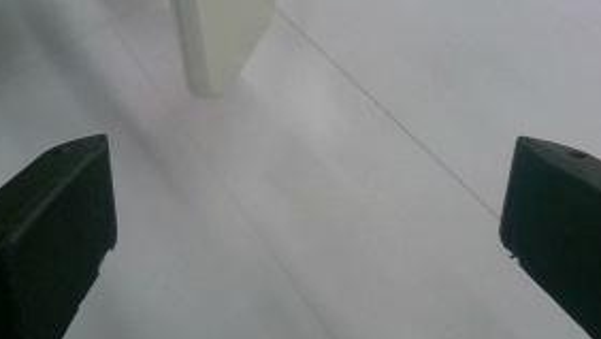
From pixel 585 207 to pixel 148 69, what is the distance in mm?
252

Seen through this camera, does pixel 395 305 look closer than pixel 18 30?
Yes

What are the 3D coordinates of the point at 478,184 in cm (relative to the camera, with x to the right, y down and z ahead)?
(8.3, 0.7, 22.6)

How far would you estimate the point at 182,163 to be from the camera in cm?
24.4

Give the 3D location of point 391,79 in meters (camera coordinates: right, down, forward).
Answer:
(0.050, -0.050, 0.259)

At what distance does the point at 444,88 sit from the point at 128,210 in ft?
0.59

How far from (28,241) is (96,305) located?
0.551ft

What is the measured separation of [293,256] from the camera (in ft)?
0.71

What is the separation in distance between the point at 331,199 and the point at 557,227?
144 millimetres

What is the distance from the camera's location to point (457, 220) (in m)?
0.22

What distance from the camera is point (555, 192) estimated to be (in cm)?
8.7

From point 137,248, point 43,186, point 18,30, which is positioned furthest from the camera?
point 18,30

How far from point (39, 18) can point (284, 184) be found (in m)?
0.22

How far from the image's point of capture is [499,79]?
0.25m

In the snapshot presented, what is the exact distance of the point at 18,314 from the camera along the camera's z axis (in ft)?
0.20

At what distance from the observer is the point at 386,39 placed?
0.27 metres

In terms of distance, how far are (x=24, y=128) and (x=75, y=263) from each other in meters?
0.23

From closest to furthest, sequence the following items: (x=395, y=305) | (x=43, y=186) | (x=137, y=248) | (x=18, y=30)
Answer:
1. (x=43, y=186)
2. (x=395, y=305)
3. (x=137, y=248)
4. (x=18, y=30)

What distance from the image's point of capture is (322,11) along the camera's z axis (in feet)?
0.94

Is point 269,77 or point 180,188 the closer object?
point 180,188

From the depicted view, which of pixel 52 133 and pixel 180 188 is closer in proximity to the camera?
pixel 180 188

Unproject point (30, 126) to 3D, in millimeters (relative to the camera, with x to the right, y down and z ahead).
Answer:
(-162, -25, 264)

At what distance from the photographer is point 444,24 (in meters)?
0.27
